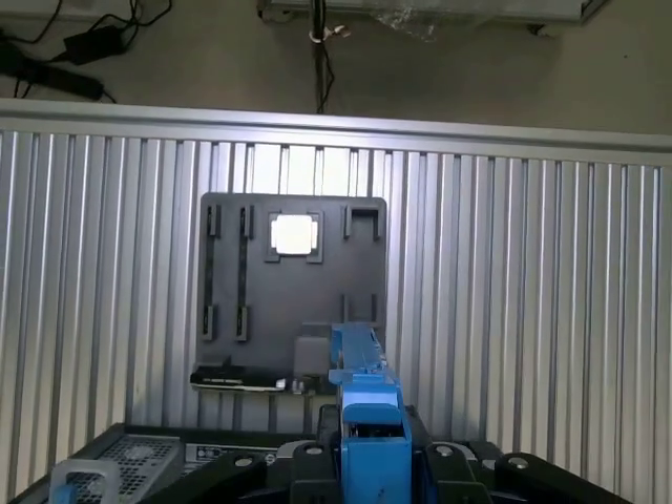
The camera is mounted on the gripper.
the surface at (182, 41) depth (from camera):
1.30 metres
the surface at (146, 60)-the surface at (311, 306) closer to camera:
The surface at (311, 306)
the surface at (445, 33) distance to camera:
1.28 metres
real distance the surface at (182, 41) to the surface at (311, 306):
1.21 metres
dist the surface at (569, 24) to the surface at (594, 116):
0.30 metres
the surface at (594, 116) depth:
1.37 metres
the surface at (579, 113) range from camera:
1.36 metres
